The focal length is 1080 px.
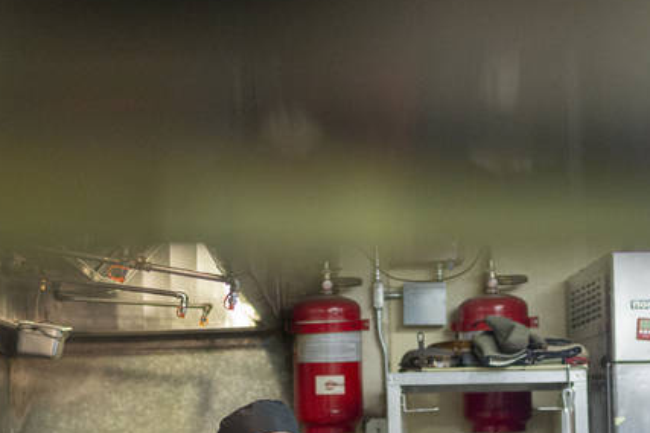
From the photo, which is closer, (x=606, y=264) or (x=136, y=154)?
(x=136, y=154)

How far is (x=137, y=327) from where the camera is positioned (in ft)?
12.7

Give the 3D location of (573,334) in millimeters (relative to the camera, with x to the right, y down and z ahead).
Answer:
(1030, 492, 4490)

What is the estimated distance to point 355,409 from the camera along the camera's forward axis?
422cm

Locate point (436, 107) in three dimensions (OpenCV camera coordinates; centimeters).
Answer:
(2, -2, 23)

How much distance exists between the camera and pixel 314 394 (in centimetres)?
418

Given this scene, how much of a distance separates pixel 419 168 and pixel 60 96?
87 millimetres

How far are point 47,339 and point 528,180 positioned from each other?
315 centimetres

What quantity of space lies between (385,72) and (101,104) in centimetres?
6

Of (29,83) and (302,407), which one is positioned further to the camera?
(302,407)

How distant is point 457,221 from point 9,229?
0.13 metres

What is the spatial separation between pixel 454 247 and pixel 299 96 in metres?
0.14

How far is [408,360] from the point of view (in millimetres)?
3982

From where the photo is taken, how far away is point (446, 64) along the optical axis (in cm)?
21

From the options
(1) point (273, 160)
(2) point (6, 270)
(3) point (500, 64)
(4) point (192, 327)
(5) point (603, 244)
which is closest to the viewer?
(3) point (500, 64)

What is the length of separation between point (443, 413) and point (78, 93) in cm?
437

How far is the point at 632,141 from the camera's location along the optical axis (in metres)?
0.24

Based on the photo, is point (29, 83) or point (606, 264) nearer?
point (29, 83)

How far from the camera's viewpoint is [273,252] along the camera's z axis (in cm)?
37

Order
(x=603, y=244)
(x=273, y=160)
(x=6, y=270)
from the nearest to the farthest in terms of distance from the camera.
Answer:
(x=273, y=160), (x=603, y=244), (x=6, y=270)

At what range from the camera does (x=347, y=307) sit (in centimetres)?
423

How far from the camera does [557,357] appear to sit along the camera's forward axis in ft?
13.0

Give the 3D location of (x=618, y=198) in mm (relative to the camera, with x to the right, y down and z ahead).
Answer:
(72, -4, 271)
